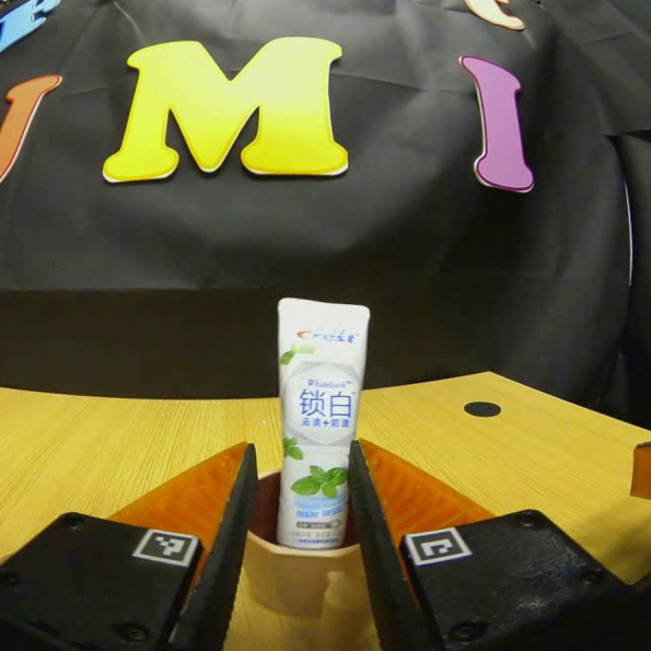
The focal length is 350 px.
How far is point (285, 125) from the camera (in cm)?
41.9
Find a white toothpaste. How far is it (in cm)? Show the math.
Position in the image: (320, 417)
Endpoints: (281, 424), (357, 425)
Span in the image = sqrt((357 - 281)^2 + (425 - 424)^2) = 76 px
True span ≈ 2.9 cm
Depth = focal length * true span / span in the image = 350 * 2.9 / 76 = 13.4 cm
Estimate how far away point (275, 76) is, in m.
0.410
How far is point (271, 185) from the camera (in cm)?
42.4
